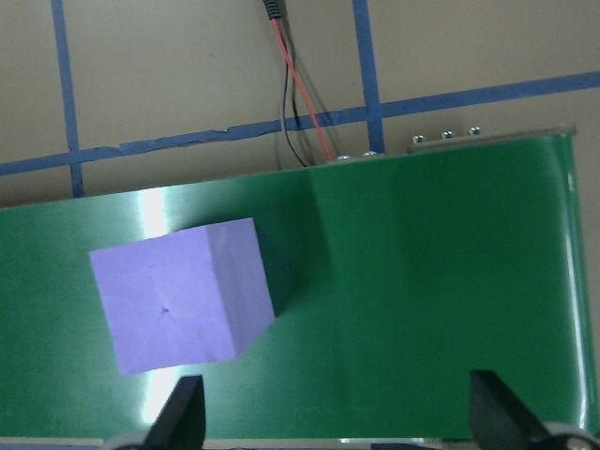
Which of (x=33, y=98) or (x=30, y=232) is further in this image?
(x=33, y=98)

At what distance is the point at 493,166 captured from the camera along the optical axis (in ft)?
0.703

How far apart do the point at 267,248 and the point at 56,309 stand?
14.0 centimetres

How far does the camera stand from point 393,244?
0.227 meters

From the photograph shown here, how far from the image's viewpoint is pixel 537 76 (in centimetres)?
27.3

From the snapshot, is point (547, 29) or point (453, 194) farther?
point (547, 29)

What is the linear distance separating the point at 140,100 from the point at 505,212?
10.57 inches

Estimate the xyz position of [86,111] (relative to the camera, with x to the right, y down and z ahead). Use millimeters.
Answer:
(-171, -89, 341)

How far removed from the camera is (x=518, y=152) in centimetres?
21.2

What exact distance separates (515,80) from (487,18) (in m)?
0.044

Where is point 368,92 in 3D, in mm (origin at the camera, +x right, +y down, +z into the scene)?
(44, -90, 294)

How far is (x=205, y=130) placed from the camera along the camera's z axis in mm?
320

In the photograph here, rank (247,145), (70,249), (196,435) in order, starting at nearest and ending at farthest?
(196,435) < (70,249) < (247,145)

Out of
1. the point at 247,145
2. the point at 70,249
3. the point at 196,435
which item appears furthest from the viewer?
the point at 247,145

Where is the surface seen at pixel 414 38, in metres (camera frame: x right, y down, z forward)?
(0.074, -0.123, 0.288)

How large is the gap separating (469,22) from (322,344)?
0.224 m

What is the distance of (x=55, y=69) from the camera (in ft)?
1.135

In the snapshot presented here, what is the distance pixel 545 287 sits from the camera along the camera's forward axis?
215 mm

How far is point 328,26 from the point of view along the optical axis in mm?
300

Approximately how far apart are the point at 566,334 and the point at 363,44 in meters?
0.213

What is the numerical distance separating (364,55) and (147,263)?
19.9 cm

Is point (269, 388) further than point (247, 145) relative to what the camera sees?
No

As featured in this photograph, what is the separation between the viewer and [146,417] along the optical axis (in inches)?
10.12
